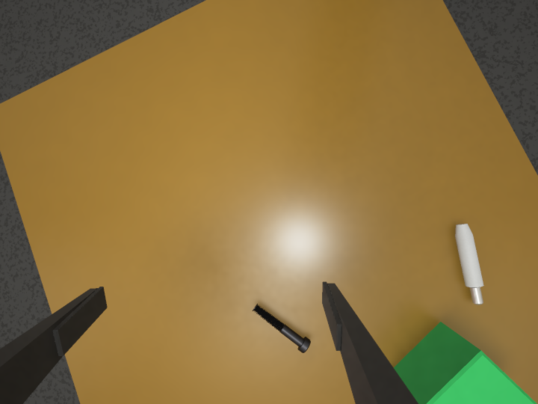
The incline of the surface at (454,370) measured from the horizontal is 89°.
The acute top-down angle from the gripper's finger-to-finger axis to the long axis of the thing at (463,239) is 83°.
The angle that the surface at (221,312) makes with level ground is 0°.
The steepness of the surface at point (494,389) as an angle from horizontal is 0°.
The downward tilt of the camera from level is 82°.
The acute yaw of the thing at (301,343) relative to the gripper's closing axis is 36°.
